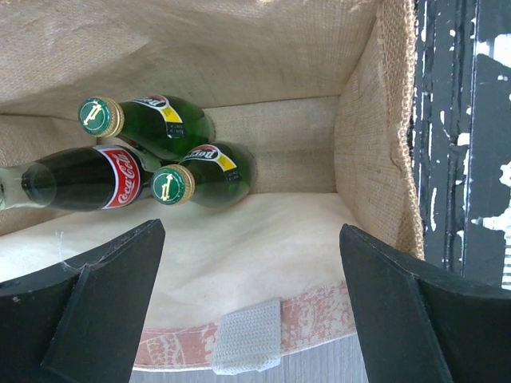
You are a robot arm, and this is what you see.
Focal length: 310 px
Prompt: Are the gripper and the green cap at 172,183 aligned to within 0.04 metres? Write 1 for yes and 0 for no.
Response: 0

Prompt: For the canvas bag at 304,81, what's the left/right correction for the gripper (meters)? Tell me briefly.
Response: 0.05 metres right or so.

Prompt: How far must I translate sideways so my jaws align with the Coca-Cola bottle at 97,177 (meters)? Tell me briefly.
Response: About 0.12 metres left, I think.

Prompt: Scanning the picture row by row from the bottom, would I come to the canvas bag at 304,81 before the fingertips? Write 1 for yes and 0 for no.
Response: 0.

